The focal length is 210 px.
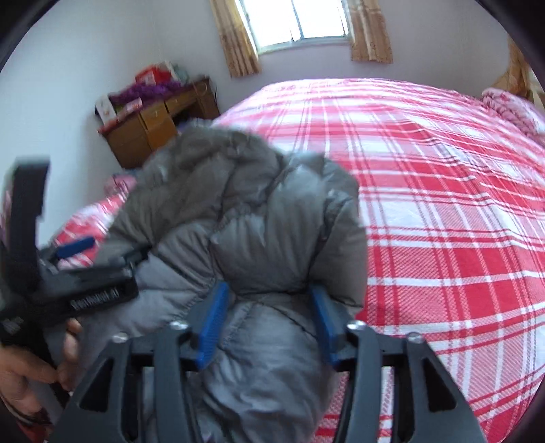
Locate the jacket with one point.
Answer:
[258, 218]

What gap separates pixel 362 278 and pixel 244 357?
0.075m

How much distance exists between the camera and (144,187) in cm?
19.1

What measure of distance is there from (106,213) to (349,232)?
486mm

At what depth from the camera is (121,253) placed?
16.2 cm

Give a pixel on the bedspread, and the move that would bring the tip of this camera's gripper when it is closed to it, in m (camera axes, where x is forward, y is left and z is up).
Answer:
[442, 222], offset (0.032, -0.186, 0.048)

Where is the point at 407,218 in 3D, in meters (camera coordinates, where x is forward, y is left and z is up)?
(0.181, -0.147, 0.015)

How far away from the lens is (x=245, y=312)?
0.109m

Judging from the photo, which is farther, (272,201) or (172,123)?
(172,123)

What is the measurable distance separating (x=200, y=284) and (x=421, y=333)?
6.16 inches

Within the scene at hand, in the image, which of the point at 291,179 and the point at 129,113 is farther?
the point at 129,113

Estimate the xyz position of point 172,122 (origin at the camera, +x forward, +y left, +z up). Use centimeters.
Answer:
(144.5, 78.2, 91.9)

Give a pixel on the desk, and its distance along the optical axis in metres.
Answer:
[149,129], 1.250 metres

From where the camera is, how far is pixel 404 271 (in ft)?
0.473

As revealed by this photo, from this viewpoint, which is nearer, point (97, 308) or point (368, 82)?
point (97, 308)

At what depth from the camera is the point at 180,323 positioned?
0.248 feet

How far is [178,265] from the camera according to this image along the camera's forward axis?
0.125 m

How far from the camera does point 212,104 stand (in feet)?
6.374

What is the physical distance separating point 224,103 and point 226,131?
2.366m

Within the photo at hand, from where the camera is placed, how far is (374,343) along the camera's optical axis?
0.062 meters
